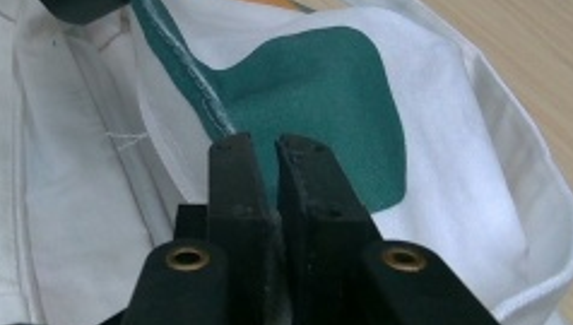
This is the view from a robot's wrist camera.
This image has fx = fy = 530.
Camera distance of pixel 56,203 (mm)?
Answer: 223
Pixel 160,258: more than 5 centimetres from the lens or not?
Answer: Yes
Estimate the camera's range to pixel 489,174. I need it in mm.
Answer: 201
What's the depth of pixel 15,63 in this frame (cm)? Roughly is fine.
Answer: 25
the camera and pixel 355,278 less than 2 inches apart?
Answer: No
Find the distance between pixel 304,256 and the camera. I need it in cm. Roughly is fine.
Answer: 8
